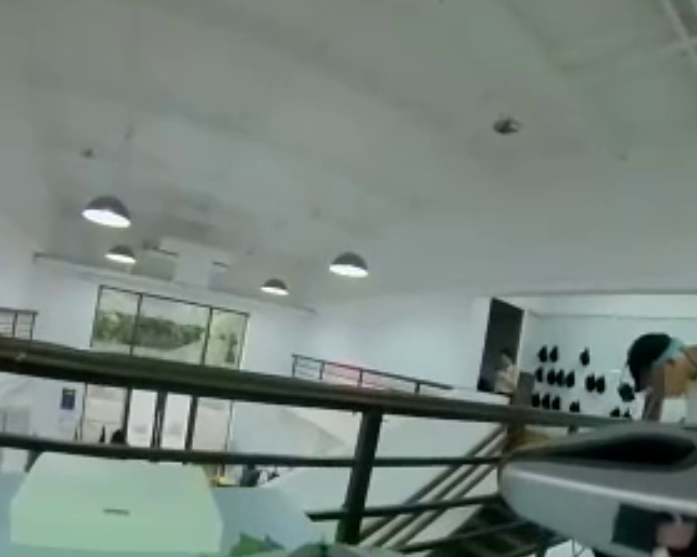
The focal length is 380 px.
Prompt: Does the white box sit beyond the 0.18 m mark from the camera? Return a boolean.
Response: True

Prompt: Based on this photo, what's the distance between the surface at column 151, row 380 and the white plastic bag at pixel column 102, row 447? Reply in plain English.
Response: I can't find the white plastic bag in this picture.

